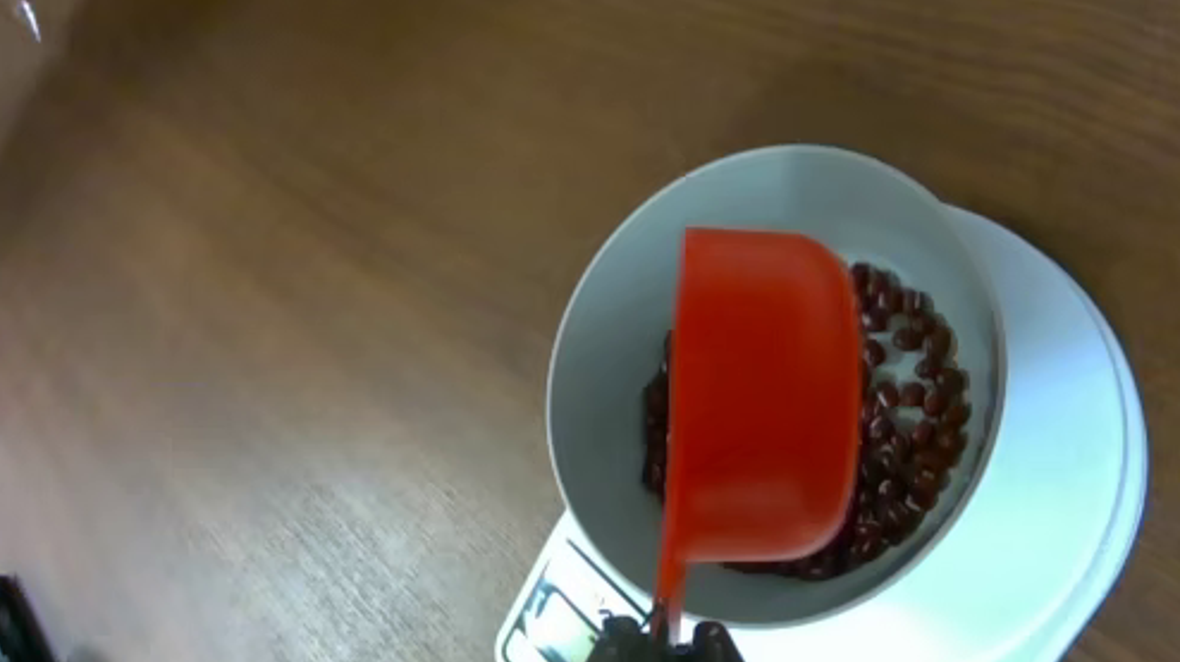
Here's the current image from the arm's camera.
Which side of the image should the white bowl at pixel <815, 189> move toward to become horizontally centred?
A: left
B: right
A: left

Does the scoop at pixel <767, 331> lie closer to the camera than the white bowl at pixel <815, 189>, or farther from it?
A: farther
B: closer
B: closer

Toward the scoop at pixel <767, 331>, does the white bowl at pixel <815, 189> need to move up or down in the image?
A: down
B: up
A: down

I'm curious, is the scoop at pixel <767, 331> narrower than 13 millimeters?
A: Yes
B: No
B: No

